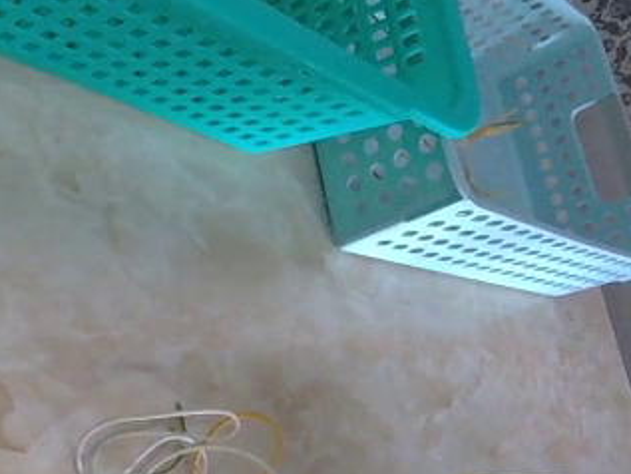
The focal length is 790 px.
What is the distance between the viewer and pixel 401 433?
419mm

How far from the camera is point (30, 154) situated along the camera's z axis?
300 mm

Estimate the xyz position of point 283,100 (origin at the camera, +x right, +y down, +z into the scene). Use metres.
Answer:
(-0.014, -0.057, 0.337)

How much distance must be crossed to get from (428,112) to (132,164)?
4.94 inches

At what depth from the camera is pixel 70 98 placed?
1.075 feet

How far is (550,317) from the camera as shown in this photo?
0.617 m

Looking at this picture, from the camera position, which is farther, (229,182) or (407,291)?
(407,291)

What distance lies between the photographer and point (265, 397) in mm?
351

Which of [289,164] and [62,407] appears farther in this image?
[289,164]

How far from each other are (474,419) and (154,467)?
24.8cm

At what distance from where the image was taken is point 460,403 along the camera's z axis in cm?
47.6

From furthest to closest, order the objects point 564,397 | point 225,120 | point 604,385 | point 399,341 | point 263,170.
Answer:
1. point 604,385
2. point 564,397
3. point 399,341
4. point 263,170
5. point 225,120

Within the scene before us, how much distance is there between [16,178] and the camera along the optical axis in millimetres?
290

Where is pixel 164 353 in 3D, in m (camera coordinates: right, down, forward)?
(-0.062, 0.048, 0.314)

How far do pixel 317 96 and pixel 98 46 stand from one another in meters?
0.091

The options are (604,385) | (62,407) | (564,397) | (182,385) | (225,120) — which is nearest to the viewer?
(62,407)

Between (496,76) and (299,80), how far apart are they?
1.322 ft

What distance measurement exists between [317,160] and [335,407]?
143 mm

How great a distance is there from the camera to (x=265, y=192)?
0.408m

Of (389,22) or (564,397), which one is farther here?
(564,397)

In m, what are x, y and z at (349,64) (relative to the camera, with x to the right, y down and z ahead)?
(0.011, -0.061, 0.294)

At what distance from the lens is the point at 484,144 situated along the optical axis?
0.633m
